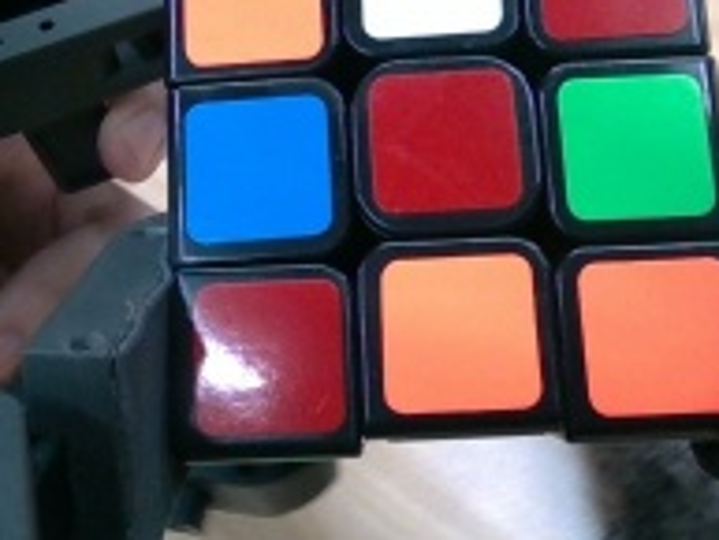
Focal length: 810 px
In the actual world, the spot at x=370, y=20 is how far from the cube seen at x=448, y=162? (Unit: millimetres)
18 millimetres

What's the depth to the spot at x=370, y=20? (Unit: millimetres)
89 millimetres

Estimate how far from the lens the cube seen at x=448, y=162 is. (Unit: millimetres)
87 millimetres

